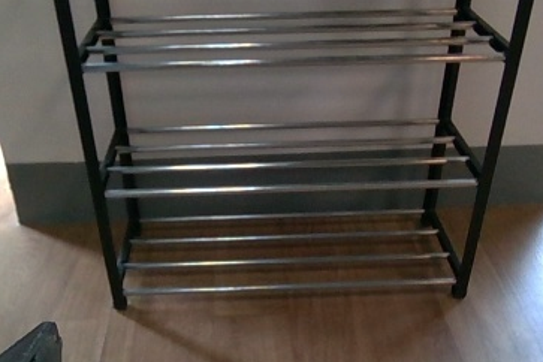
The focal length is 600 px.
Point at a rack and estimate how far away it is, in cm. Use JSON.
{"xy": [347, 241], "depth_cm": 97.2}
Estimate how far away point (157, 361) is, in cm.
75.5
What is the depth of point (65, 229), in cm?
100.9
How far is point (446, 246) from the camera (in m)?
0.918
